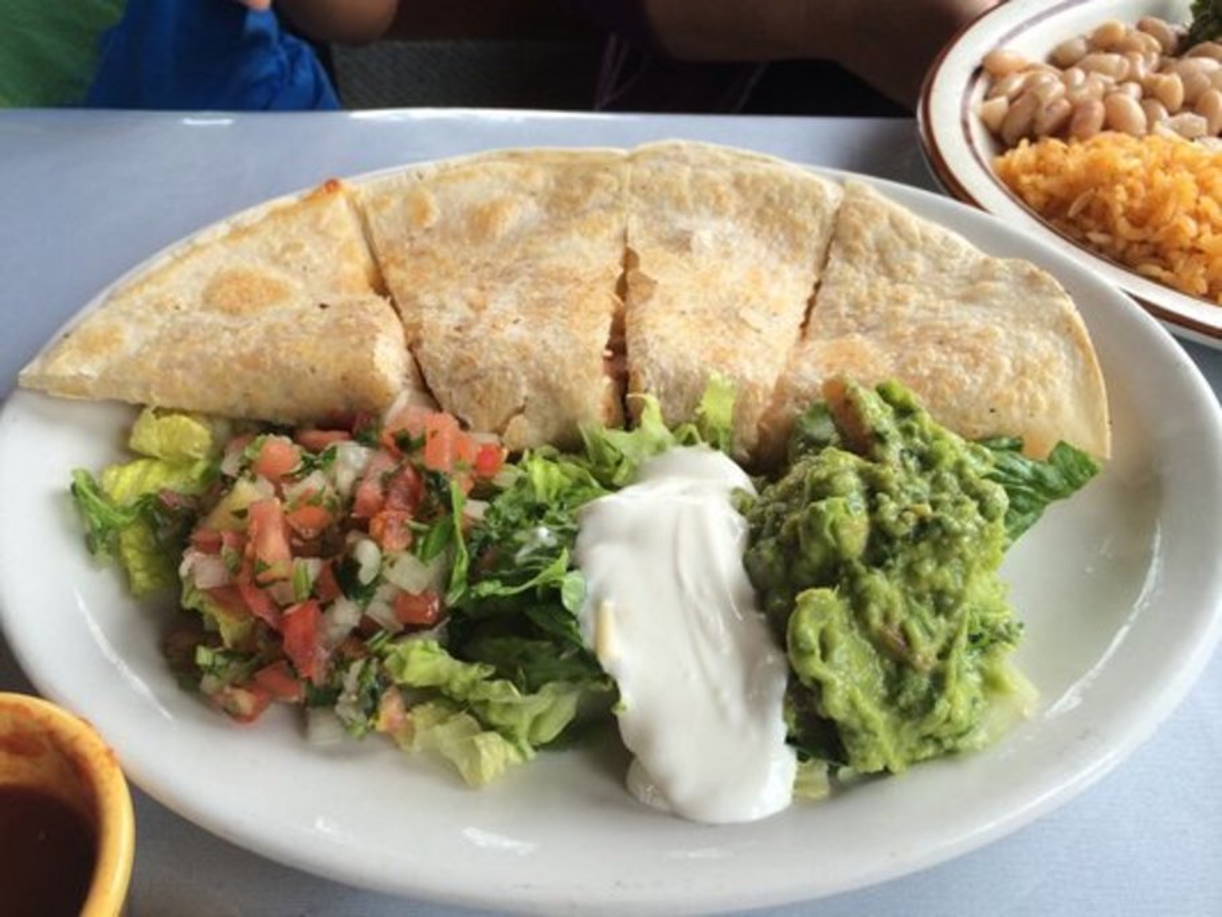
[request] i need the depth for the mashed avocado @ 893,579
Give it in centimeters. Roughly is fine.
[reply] About 43 centimeters
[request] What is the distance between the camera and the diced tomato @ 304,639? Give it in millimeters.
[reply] About 449 millimeters
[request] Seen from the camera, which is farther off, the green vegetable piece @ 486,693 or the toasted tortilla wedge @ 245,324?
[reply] The toasted tortilla wedge
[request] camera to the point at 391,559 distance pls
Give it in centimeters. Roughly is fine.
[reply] About 46 centimeters
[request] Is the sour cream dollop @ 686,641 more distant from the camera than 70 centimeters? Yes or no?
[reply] No
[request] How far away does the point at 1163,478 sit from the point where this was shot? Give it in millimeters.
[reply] About 495 millimeters
